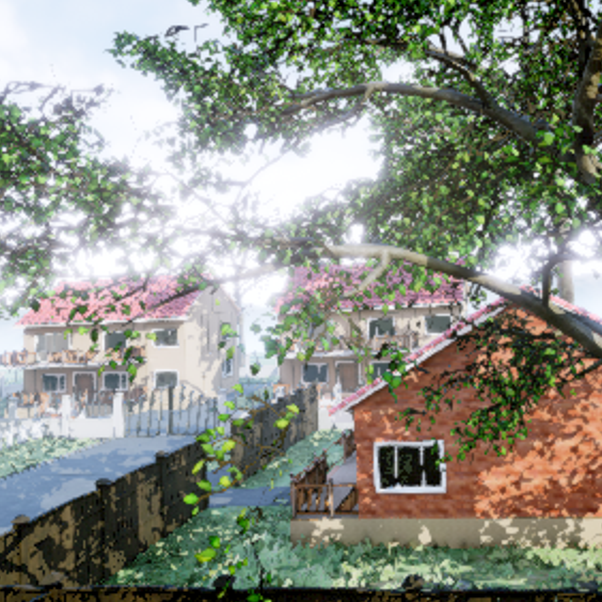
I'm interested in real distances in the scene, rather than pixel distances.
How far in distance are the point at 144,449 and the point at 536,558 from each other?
980 inches

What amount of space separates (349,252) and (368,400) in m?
11.9

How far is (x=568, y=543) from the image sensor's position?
17.9m

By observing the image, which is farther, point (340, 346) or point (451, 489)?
point (340, 346)

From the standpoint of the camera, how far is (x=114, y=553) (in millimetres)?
19674

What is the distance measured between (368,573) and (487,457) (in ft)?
14.1

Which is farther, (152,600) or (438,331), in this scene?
(438,331)

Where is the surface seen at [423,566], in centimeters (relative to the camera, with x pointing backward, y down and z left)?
(-1770, 675, -326)

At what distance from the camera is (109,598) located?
1218 cm

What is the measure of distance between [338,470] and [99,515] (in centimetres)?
905

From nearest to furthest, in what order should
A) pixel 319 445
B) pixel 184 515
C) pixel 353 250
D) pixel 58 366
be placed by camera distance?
1. pixel 353 250
2. pixel 184 515
3. pixel 319 445
4. pixel 58 366

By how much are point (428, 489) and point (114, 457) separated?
70.5 feet

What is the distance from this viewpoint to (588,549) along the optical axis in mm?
17600

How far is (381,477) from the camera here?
764 inches

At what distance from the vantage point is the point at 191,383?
5288 cm

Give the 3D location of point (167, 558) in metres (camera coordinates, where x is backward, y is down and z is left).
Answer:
(-20.27, 7.05, 3.49)

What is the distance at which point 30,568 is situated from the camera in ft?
54.5

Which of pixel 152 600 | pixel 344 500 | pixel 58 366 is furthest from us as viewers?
pixel 58 366

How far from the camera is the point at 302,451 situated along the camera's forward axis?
1292 inches

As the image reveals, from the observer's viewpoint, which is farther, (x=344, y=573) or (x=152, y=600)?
(x=344, y=573)

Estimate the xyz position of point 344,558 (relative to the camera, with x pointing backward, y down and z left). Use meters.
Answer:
(-18.86, 6.84, -1.32)

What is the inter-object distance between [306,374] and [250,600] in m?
43.9

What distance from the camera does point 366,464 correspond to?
19.5 metres
